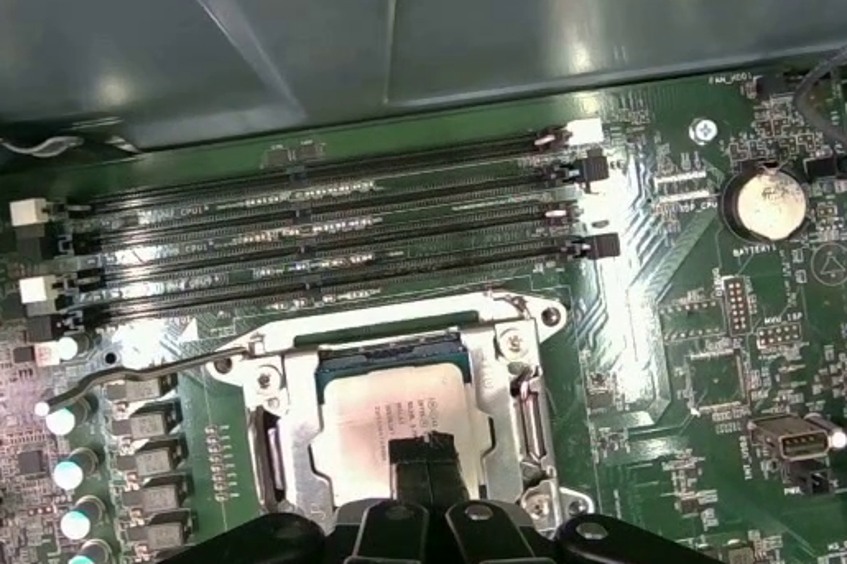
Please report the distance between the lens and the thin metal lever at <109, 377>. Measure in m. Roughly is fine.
The camera is 0.18 meters from the thin metal lever at <109, 377>.
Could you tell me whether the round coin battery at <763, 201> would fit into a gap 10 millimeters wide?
no
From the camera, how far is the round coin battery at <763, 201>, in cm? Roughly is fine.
Close to 18 centimeters.
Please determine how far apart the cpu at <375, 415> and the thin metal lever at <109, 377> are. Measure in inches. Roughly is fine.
approx 3 inches
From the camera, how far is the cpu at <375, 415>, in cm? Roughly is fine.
It's roughly 18 centimeters from the lens.
